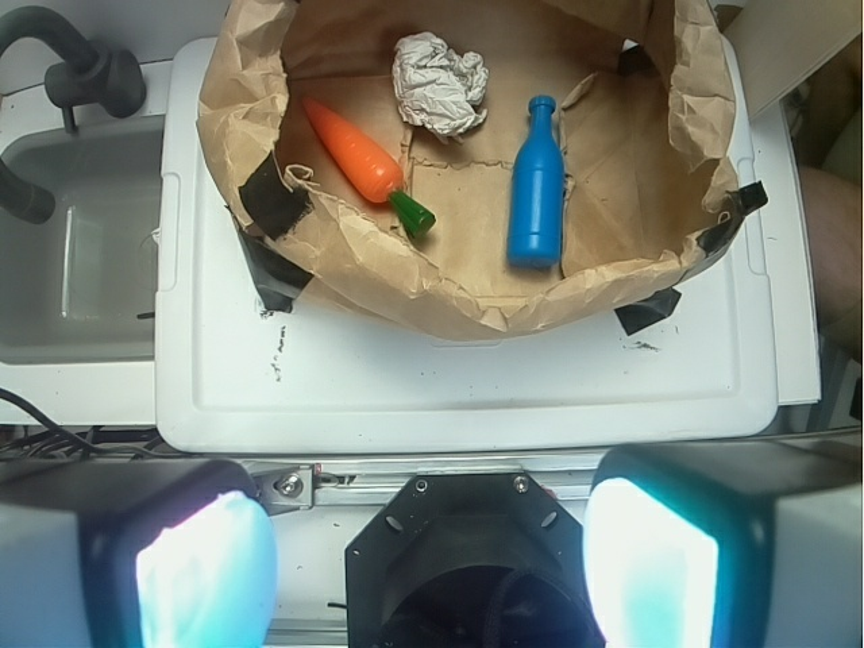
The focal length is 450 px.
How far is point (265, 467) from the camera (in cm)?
27.5
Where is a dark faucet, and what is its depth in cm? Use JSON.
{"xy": [95, 74], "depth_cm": 28.5}
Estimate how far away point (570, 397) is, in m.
0.281
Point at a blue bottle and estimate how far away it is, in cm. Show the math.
Pixel: (537, 172)
Opposite edges: (513, 180), (563, 183)
Size in pixels = sqrt((563 - 513)^2 + (183 - 180)^2) = 50 px
Actual size ≈ 3.0 cm
Distance from the camera = focal length * actual size / size in pixels = 450 * 3.0 / 50 = 27.0 cm
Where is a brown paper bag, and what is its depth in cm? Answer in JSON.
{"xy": [645, 120], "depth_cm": 28.3}
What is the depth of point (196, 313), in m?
0.295
